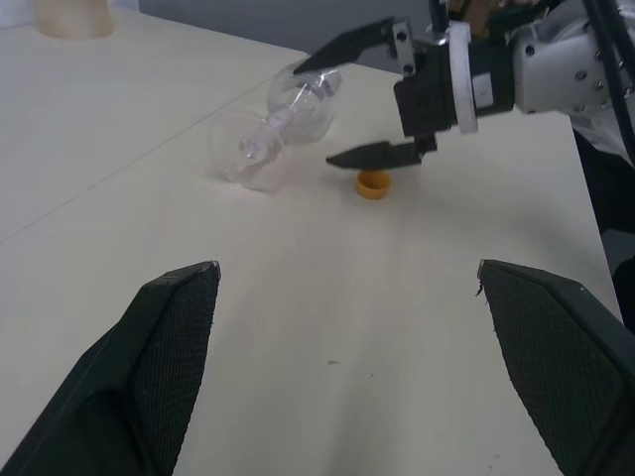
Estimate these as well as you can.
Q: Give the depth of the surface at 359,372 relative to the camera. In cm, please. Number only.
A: 22.6
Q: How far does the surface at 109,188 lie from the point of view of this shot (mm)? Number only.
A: 330
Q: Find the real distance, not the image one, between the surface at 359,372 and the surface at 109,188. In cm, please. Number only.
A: 25.7
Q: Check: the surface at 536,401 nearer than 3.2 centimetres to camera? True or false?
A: false
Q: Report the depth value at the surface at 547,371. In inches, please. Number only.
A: 2.9
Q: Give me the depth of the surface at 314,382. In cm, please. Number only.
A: 21.9
